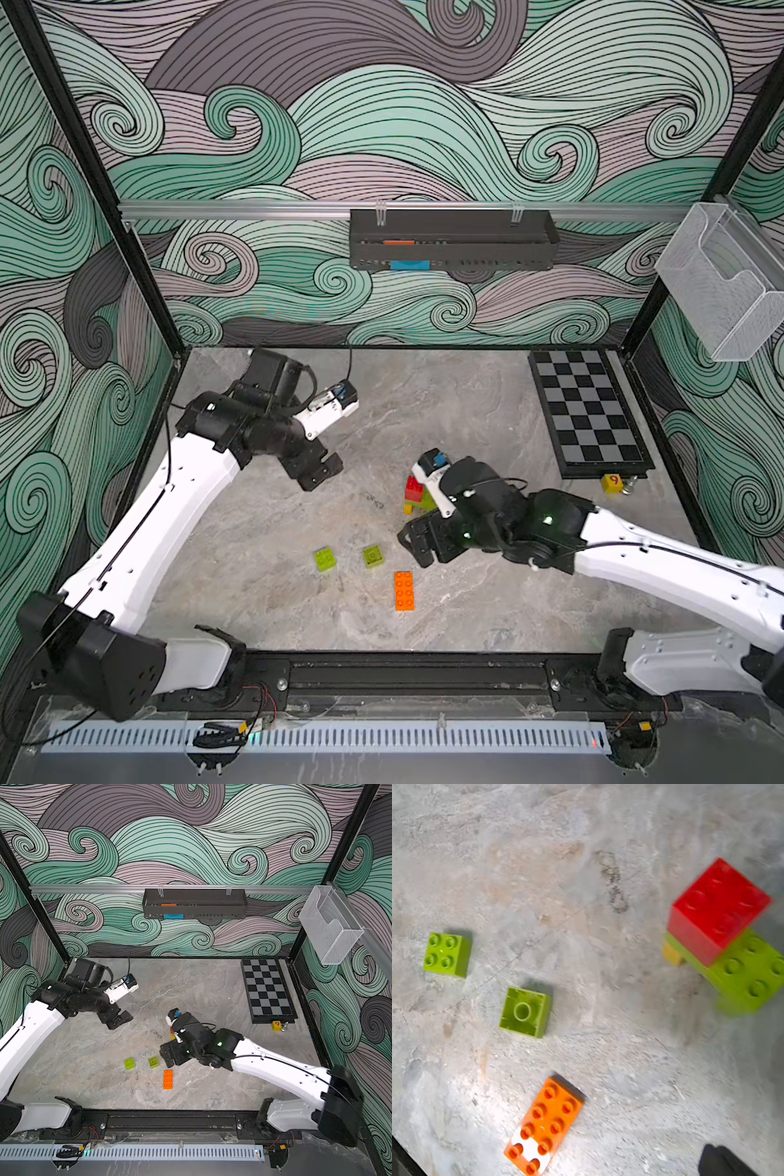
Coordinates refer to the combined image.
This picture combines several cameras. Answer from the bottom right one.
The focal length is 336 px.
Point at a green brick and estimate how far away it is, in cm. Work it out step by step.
Location: (524, 1013)
Edges: (503, 1005), (549, 1017)
Size in the image = √((549 - 503)² + (1017 - 1005)²) = 48 px
True size ≈ 3.6 cm
Depth = focal length × true size / size in the image = 336 × 3.6 / 48 = 25.2 cm
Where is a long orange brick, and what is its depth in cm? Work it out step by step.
Location: (545, 1128)
Edges: (525, 1115), (563, 1139)
Size in the image = √((563 - 525)² + (1139 - 1115)²) = 45 px
True size ≈ 3.2 cm
Depth = focal length × true size / size in the image = 336 × 3.2 / 45 = 23.9 cm
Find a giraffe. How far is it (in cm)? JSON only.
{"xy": [721, 932], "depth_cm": 15.4}
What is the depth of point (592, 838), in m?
0.282
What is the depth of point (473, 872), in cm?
30.8
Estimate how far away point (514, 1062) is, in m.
0.269
